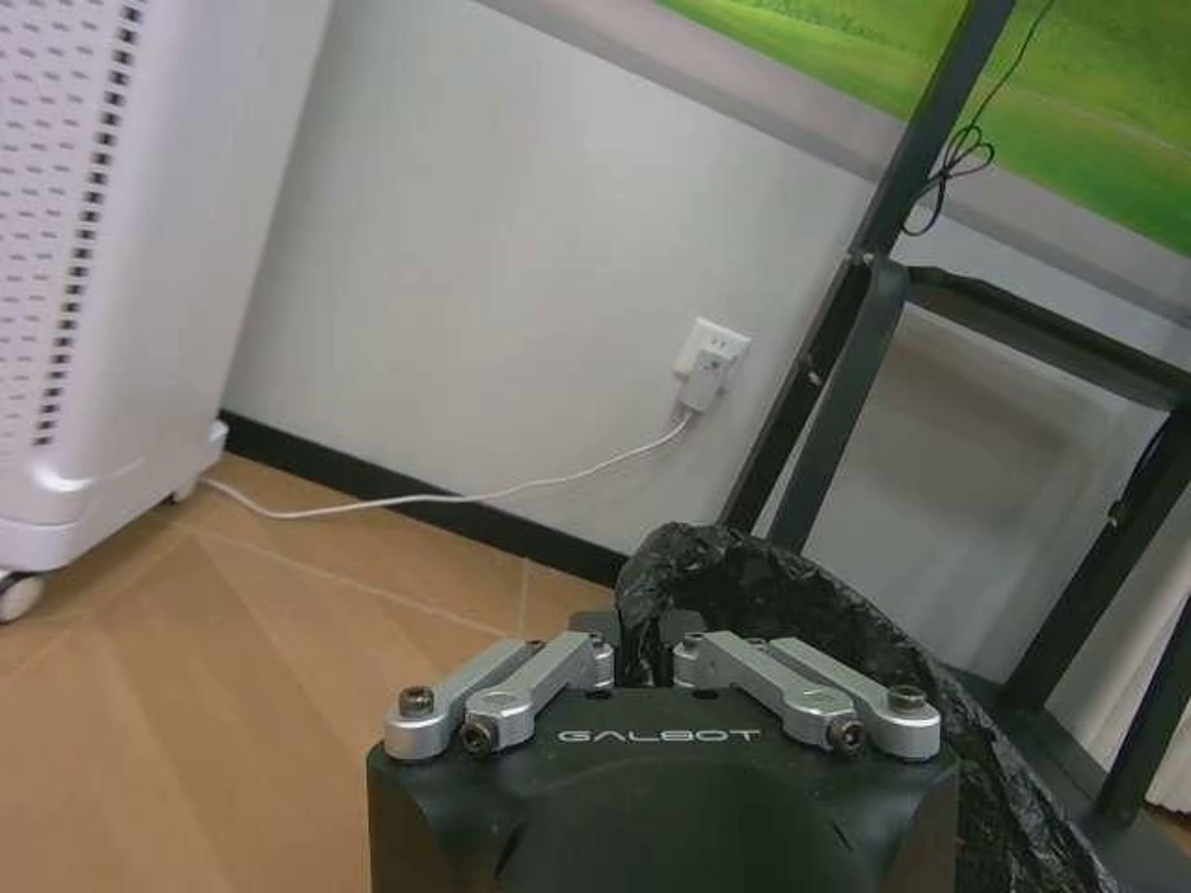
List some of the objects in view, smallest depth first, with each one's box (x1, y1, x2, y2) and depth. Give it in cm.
white air purifier: [0, 0, 331, 621]; 52.5 cm
black metal frame: [722, 0, 1191, 822]; 81.2 cm
black cable: [903, 0, 1055, 236]; 90.6 cm
white power plug: [674, 318, 750, 413]; 103.1 cm
white wall outlet: [674, 318, 752, 385]; 104.5 cm

